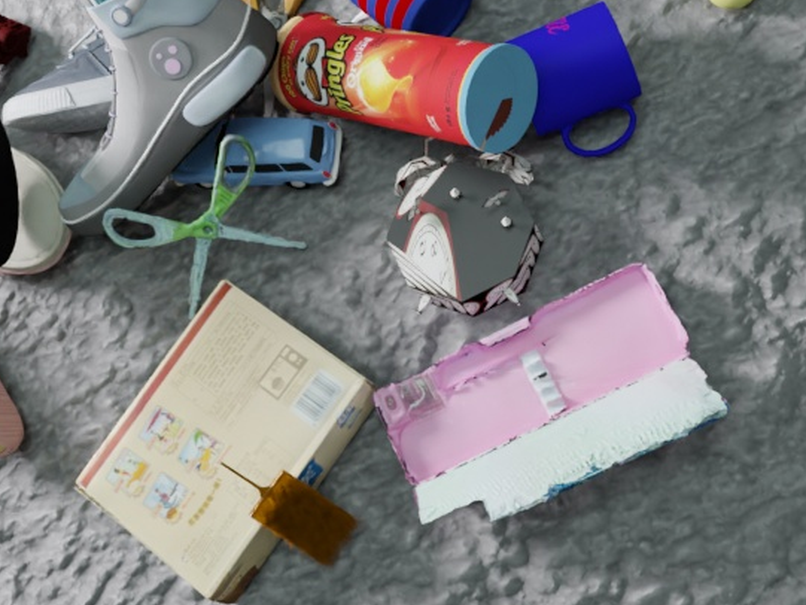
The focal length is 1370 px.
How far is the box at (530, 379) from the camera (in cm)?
99.6
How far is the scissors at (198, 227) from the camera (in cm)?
112.9
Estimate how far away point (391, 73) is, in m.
1.033
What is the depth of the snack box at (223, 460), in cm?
108.5
